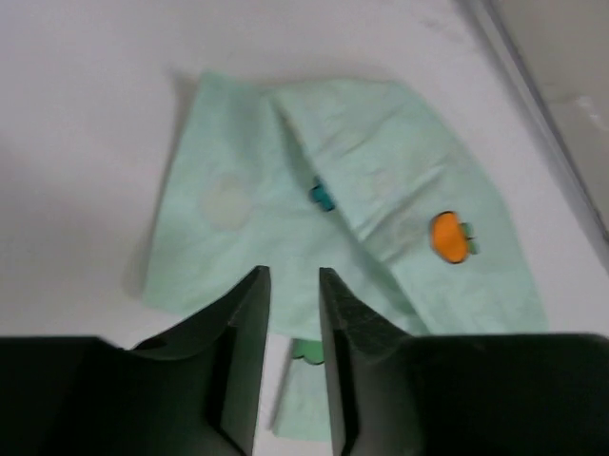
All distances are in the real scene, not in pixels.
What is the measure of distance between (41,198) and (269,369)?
0.168 meters

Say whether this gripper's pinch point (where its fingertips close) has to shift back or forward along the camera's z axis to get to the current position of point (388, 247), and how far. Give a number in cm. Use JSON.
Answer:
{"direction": "forward", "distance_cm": 8.2}

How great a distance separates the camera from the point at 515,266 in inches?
10.75

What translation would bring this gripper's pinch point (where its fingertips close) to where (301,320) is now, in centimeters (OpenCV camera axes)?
(0.2, 4.4, 10.7)

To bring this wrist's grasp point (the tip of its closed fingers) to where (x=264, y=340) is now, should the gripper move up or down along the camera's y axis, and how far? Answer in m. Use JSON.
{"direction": "down", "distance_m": 0.023}

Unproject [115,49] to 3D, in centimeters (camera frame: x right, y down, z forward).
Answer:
(-10.5, -10.1, 20.2)

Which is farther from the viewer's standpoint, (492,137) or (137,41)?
(492,137)

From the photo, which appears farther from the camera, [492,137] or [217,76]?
[492,137]

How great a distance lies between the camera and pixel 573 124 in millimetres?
353

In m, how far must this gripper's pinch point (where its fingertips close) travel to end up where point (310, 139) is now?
0.093

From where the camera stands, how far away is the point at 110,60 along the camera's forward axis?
0.661 feet

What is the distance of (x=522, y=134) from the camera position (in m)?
0.339

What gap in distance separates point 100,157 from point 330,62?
6.27 inches

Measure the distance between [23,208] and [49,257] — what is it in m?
0.028

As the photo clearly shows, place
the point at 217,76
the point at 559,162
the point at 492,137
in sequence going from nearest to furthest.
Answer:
1. the point at 217,76
2. the point at 492,137
3. the point at 559,162

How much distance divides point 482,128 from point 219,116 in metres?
0.224

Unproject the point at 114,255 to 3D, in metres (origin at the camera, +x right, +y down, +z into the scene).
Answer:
(-0.108, 0.012, 0.208)

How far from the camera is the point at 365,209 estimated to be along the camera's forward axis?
0.231m

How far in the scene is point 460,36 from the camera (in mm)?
304

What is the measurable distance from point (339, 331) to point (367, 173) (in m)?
0.161

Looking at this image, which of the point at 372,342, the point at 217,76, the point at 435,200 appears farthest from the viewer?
the point at 435,200

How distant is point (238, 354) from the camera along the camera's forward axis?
8.4 cm

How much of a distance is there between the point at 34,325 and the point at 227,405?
0.580 ft

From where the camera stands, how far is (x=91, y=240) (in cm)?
20.3

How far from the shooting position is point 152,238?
21.6 centimetres

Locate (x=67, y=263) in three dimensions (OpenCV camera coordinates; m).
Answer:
(-0.130, 0.016, 0.199)

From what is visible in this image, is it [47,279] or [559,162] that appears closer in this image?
[47,279]
